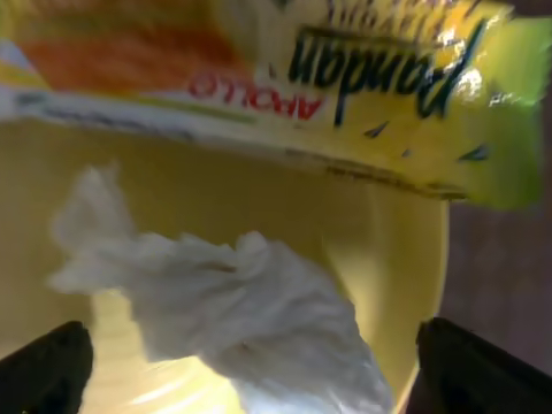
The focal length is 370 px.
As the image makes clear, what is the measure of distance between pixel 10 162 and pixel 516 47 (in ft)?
0.393

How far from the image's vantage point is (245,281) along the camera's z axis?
0.084 metres

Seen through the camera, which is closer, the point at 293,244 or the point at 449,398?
the point at 449,398

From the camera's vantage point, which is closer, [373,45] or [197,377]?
[373,45]

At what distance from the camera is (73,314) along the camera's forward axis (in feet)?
0.324

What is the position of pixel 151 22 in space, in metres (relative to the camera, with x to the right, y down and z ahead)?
(-0.028, -0.042, 0.082)

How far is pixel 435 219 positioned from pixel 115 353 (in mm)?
96

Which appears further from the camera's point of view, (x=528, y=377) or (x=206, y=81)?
(x=206, y=81)

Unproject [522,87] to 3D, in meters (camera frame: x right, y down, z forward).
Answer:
(0.054, -0.026, 0.085)

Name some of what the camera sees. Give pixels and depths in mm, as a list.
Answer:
- crumpled white paper (225, 301): 82 mm
- green-and-yellow wrapper (250, 79): 88 mm

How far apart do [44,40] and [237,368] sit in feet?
0.280

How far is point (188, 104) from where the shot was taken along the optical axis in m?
0.083

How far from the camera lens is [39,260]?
0.094 meters

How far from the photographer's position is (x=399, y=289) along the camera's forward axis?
11.1 centimetres

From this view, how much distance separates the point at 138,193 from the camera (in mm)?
99

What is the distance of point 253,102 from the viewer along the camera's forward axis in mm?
87

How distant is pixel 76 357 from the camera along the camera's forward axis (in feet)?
0.284

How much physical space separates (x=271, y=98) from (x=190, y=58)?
0.021 metres
